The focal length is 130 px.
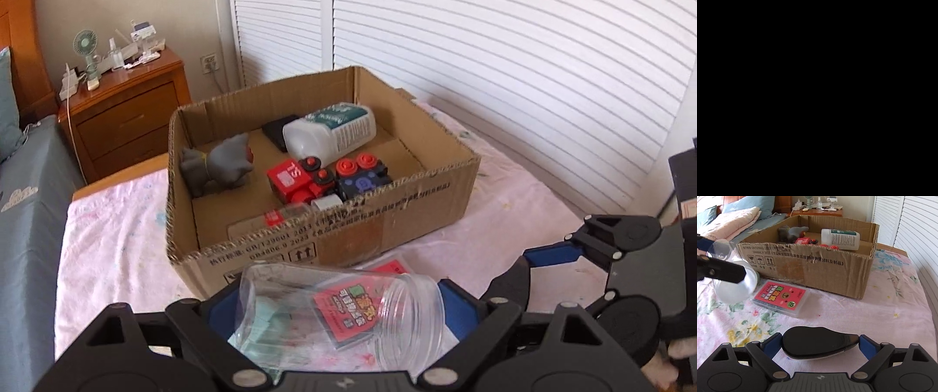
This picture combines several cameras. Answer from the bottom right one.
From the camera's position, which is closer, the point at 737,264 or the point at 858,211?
the point at 737,264

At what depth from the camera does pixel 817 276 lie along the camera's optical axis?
0.208 m

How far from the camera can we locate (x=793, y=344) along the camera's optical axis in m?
0.123

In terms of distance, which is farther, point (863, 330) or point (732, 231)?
point (732, 231)

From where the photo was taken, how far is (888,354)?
68 mm

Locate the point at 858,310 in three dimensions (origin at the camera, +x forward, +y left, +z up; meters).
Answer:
(0.197, -0.061, -0.025)

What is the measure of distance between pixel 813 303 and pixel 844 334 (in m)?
0.089

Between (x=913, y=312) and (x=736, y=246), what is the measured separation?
349 millimetres

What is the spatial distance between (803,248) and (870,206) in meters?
1.419

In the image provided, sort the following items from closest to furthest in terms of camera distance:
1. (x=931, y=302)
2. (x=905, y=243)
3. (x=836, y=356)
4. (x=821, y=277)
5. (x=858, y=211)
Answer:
(x=836, y=356), (x=821, y=277), (x=931, y=302), (x=905, y=243), (x=858, y=211)

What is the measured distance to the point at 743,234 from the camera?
0.782 m

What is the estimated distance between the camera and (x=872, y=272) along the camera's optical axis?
268 millimetres

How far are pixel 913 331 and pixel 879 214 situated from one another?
1.179 meters

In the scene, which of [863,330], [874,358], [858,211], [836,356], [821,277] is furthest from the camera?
[858,211]

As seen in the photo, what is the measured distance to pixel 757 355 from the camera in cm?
7.1

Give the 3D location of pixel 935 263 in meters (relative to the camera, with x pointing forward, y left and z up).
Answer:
(0.307, -0.373, 0.107)

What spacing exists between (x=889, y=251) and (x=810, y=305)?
295mm

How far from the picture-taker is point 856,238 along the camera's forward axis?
0.267 meters

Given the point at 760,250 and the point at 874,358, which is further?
the point at 760,250

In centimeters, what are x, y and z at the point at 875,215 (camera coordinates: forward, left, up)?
(111.1, -56.2, 78.7)

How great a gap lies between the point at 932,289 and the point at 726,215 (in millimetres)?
1548

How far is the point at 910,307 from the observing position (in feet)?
0.640

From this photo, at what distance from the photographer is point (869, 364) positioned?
0.200 feet
